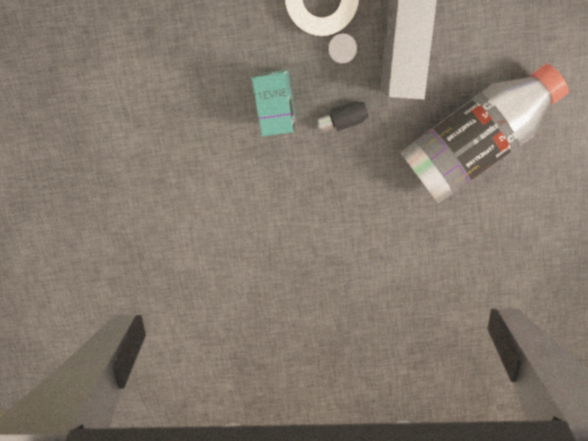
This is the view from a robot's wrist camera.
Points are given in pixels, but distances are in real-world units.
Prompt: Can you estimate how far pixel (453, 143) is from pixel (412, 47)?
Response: 82 mm.

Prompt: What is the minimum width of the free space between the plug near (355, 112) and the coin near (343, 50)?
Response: 33 mm.

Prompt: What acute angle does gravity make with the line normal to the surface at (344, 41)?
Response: 0°.

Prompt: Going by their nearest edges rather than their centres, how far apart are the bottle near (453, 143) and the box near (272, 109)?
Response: 92 mm.

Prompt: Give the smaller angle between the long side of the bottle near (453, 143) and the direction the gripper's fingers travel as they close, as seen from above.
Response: 37°.

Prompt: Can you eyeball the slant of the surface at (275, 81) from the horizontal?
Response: 0°.

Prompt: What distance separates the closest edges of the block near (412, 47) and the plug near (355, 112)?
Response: 17 mm.

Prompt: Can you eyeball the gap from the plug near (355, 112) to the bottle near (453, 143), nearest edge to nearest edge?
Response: 41 mm.

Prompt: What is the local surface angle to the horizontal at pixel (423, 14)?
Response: 0°.

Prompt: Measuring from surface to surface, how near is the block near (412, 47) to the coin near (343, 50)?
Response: 23 mm.

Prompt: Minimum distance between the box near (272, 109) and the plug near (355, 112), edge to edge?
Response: 18 mm.

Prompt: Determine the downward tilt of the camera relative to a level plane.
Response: 72°.

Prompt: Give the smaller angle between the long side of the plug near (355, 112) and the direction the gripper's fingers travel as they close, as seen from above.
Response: 19°.

